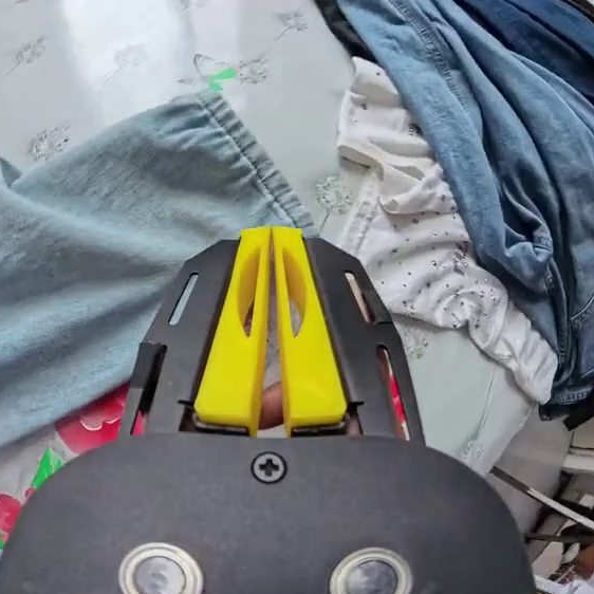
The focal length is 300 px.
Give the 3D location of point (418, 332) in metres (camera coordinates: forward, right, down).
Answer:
(0.257, 0.108, 0.034)

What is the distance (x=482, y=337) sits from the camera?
0.275 metres

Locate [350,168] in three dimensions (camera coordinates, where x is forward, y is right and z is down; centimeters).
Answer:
(24.9, 5.1, -11.3)

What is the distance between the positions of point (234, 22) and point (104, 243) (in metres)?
0.285

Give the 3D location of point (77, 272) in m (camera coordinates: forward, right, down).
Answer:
(0.154, -0.137, -0.010)

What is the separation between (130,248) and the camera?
16.7cm

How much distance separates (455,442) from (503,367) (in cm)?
9.9

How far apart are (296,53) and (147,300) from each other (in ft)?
0.956

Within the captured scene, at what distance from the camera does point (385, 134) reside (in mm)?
256

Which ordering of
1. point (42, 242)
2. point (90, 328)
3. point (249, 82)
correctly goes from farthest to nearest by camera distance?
point (249, 82), point (90, 328), point (42, 242)

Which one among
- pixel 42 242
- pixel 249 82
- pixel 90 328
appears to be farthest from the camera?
pixel 249 82

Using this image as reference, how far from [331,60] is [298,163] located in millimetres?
155

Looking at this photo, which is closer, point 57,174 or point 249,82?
point 57,174

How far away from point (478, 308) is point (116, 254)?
31.5 centimetres

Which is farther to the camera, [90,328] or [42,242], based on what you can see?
[90,328]

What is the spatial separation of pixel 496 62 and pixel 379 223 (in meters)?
0.269

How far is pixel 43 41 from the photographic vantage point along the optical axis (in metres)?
0.157

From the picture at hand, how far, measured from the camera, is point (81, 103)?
0.176 meters

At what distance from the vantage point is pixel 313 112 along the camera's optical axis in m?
0.244

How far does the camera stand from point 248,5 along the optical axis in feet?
0.779

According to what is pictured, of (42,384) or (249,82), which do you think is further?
(249,82)

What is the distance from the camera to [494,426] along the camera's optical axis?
0.282 m

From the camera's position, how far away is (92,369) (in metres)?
0.167
